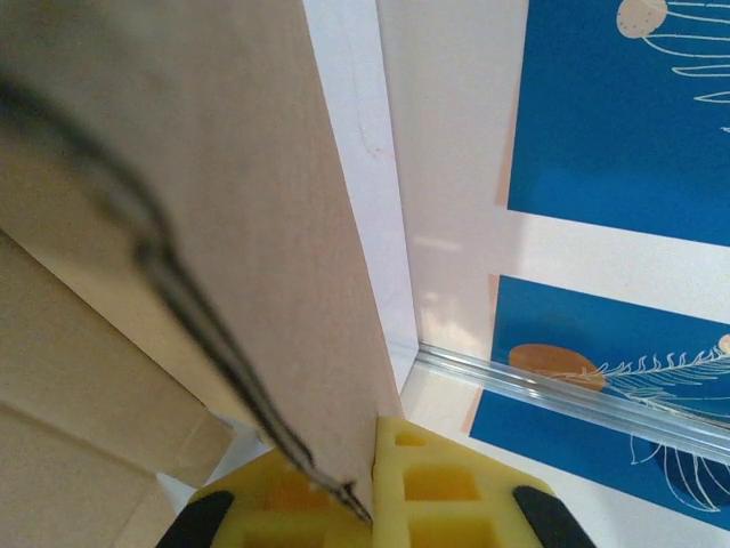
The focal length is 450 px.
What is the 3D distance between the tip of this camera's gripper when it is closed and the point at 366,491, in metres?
0.031

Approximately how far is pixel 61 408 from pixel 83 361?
0.023 metres

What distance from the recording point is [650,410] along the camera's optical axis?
74.1cm

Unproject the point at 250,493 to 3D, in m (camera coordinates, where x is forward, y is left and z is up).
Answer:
(0.063, 0.016, -0.031)

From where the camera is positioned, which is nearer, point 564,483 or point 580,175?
point 580,175

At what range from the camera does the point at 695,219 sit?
1.533 ft

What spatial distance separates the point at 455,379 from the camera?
2.843 ft

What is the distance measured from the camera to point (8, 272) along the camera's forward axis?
17.5cm

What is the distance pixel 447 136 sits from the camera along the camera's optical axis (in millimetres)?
514

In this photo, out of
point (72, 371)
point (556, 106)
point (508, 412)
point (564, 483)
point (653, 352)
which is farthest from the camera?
point (508, 412)

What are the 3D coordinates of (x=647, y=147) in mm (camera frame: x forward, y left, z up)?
(433, -275, 122)

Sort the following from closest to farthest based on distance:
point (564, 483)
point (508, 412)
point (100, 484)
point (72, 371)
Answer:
point (72, 371), point (100, 484), point (564, 483), point (508, 412)

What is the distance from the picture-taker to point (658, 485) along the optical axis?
0.702 m

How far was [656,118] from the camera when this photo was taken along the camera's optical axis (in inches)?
16.17

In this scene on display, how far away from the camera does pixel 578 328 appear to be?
0.669 m

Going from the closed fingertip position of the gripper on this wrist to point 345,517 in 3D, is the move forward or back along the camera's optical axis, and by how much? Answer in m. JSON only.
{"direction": "back", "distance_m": 0.034}

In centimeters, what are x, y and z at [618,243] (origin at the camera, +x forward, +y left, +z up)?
(52.9, -30.1, 3.5)

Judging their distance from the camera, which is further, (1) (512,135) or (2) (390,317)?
(2) (390,317)

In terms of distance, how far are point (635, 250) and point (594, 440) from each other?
39.6cm

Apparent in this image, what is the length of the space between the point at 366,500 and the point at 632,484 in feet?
2.734

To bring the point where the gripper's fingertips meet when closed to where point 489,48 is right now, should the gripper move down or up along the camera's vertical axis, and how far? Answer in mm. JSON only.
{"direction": "up", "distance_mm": 249}

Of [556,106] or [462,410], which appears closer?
[556,106]

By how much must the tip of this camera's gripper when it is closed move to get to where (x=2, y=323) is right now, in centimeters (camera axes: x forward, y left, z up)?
(8.4, 14.7, 1.5)

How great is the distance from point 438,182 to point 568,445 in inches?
20.44

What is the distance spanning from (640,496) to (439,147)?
2.059 feet

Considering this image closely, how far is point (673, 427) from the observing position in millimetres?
730

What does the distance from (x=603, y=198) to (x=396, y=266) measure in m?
0.262
